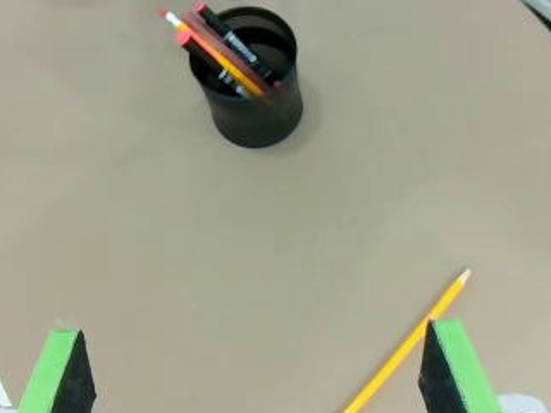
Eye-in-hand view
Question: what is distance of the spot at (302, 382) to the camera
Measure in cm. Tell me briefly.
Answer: Measured from the camera, the spot at (302, 382) is 48.4 centimeters away.

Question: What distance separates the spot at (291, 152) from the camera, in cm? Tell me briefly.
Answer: From the viewpoint of this photo, the spot at (291, 152) is 54.1 centimeters away.

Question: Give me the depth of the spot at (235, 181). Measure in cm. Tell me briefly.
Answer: The distance between the lens and the spot at (235, 181) is 53.8 centimeters.

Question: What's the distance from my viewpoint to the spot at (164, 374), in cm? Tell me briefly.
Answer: The spot at (164, 374) has a depth from the camera of 49.5 centimeters.

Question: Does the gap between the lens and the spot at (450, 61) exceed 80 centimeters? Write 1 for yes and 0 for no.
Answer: 0

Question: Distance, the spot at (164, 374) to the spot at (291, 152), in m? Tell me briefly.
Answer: distance from the spot at (164, 374) to the spot at (291, 152) is roughly 0.217 meters

